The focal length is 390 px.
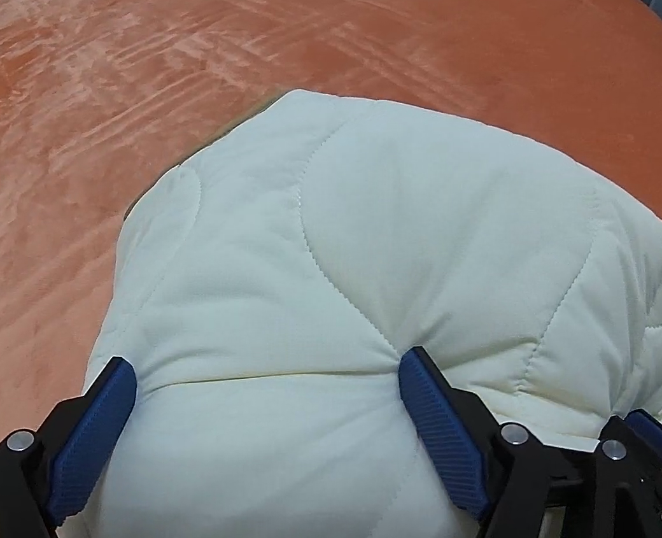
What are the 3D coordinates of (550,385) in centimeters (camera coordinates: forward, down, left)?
(10.6, 3.6, -7.0)

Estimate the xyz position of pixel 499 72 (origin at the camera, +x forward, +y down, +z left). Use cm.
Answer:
(29.4, -16.8, -15.7)

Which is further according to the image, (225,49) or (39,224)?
(225,49)

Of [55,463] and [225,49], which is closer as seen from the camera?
[55,463]

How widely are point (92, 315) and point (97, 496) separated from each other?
10.9 cm

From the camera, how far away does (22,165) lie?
20.7 centimetres

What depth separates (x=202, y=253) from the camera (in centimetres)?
12.0

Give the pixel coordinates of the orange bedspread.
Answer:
(73,92)

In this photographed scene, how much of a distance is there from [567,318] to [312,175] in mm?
98

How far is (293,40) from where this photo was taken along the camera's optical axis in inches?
11.43

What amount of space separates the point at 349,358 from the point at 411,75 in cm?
24.7

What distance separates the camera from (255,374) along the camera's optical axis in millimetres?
106

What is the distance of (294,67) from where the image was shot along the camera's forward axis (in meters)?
0.270

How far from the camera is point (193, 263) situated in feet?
0.389

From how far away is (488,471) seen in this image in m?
0.070

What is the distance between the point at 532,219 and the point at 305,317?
8.0 centimetres

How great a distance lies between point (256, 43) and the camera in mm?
286

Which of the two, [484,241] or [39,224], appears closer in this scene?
[484,241]
